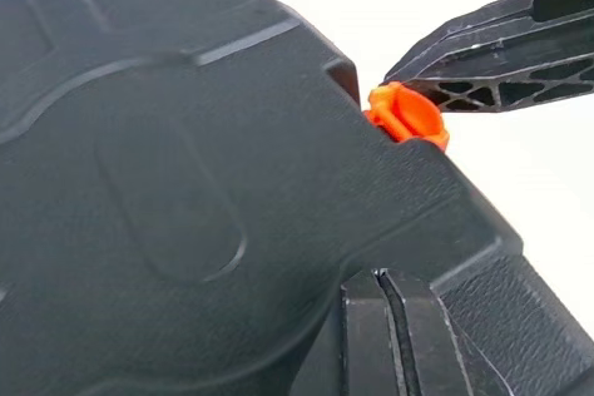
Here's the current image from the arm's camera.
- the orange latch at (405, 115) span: 27 mm
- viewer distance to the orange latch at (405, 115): 139 mm
